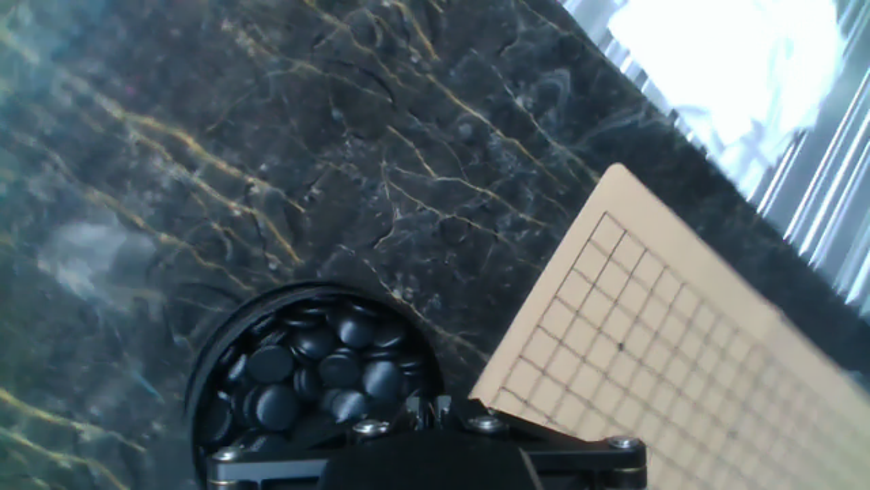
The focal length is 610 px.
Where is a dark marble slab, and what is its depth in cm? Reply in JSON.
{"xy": [258, 143], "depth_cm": 33.2}
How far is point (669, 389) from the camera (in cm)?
46.1
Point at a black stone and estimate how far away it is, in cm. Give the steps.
Position in the image: (269, 362)
Endpoints: (248, 364), (294, 364)
Size in the image = 294 - 248 = 46 px
Physical size ≈ 2.2 cm
Distance = focal length · physical size / size in the image = 610 · 2.2 / 46 = 29.2 cm
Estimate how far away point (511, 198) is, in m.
0.40
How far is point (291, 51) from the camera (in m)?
0.34
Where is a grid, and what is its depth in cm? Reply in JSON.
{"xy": [639, 365], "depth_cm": 44.9}
